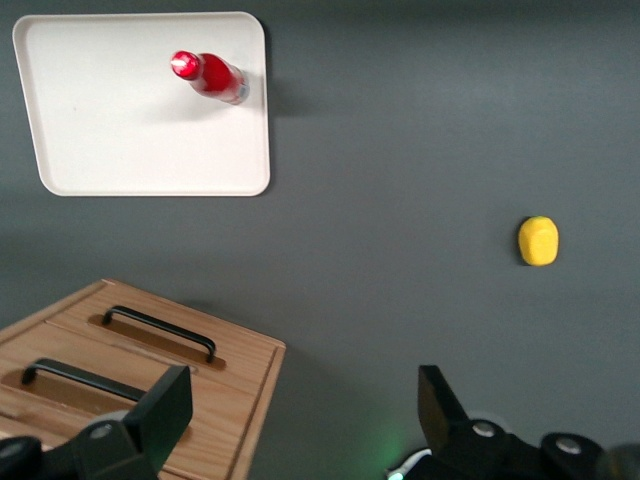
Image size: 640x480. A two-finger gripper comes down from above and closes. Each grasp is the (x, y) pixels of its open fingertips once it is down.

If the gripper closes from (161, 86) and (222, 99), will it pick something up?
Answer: No

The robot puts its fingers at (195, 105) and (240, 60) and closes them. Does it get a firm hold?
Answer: No

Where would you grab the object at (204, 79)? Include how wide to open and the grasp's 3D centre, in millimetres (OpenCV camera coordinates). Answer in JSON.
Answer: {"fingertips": [[193, 95], [210, 49]], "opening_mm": 54, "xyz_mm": [-139, -190, 434]}

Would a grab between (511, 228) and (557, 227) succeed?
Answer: Yes

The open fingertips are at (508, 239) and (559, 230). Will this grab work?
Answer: Yes

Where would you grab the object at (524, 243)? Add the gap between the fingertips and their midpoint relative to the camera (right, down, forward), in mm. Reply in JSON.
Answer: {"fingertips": [[520, 261], [548, 215]], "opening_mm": 83, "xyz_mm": [332, -2, 606]}

